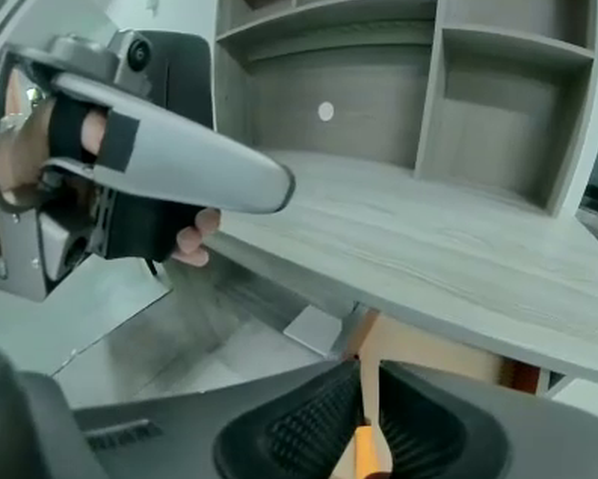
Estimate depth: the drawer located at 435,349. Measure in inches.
The depth of the drawer located at 435,349 is 7.9 in.
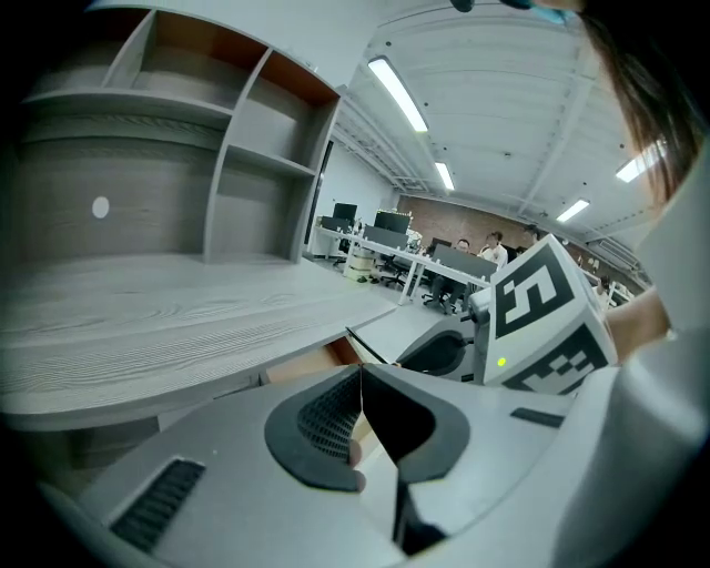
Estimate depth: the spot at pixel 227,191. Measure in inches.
The depth of the spot at pixel 227,191 is 14.5 in.
